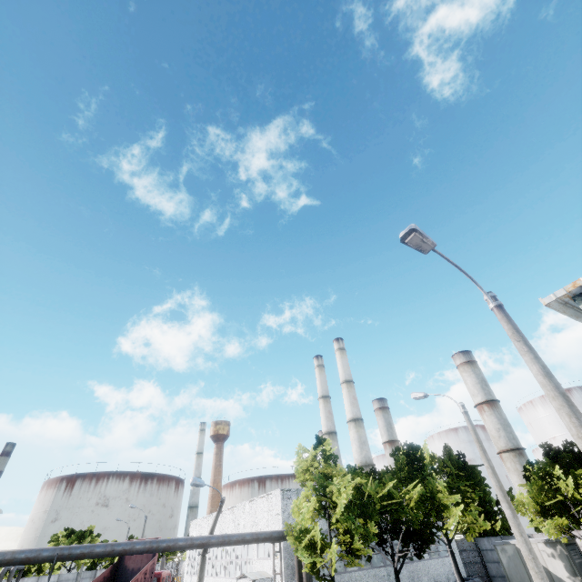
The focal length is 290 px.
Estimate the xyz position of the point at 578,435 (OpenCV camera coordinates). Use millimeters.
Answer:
(5100, 2554, 5156)

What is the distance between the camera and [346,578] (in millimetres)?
21297

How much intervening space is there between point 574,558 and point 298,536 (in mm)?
21512

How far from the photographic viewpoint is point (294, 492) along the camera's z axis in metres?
23.2

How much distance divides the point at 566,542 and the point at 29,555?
32.5 m

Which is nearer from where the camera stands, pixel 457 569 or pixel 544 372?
pixel 544 372

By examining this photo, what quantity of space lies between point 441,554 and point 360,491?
18.6 meters

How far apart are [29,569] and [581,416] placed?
271 ft

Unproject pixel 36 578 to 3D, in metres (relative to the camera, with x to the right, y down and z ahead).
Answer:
(-43.97, 49.79, 50.34)

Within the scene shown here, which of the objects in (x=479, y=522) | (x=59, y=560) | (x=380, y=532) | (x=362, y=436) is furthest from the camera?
(x=362, y=436)

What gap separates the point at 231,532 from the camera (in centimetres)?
2809

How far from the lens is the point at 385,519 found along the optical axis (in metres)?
17.3

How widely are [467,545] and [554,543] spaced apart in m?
10.7

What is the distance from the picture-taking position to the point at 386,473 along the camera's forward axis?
66.8 ft

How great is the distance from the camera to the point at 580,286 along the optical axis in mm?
8945

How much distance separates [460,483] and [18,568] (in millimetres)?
62172

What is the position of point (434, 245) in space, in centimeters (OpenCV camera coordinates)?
(355, -112, 722)

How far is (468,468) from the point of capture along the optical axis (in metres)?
22.6

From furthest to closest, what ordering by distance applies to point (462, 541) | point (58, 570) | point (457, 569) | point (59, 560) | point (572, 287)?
point (58, 570)
point (462, 541)
point (457, 569)
point (59, 560)
point (572, 287)

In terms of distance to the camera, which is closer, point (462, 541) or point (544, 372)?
point (544, 372)

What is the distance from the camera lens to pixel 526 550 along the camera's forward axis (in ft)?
33.2

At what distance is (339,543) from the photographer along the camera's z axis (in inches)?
652

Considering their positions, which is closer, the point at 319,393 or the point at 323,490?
the point at 323,490
